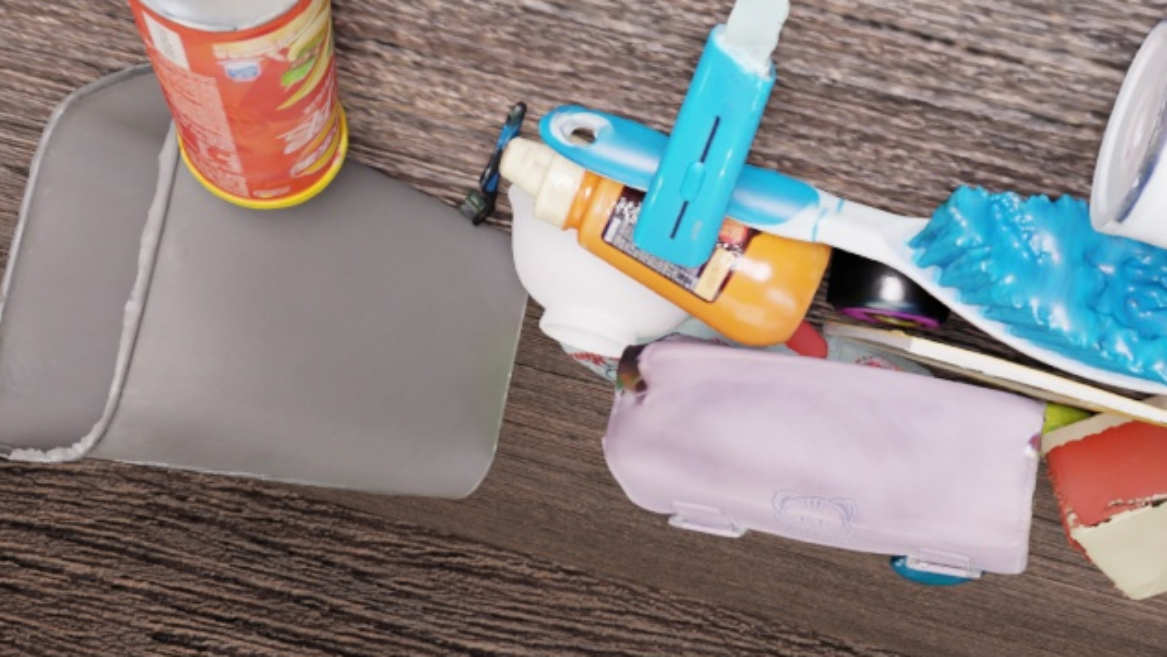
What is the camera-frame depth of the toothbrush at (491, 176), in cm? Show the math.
Edges: (525, 103), (465, 217)
True size across the view ~ 6.2 cm
Apparent size = sqrt((525 - 465)**2 + (217 - 103)**2) = 129 px
Focal length ~ 1690 px
Distance = focal length * true size / apparent size = 1690 * 6.2 / 129 = 81.2 cm
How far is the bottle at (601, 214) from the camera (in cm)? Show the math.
Edges: (500, 172), (818, 287)
True size across the view ~ 15.1 cm
Apparent size = sqrt((818 - 500)**2 + (287 - 172)**2) = 338 px
Distance = focal length * true size / apparent size = 1690 * 15.1 / 338 = 75.5 cm
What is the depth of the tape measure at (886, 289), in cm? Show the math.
Edges: (825, 277), (947, 318)
True size across the view ~ 5.8 cm
Apparent size = sqrt((947 - 825)**2 + (318 - 277)**2) = 129 px
Distance = focal length * true size / apparent size = 1690 * 5.8 / 129 = 76.0 cm
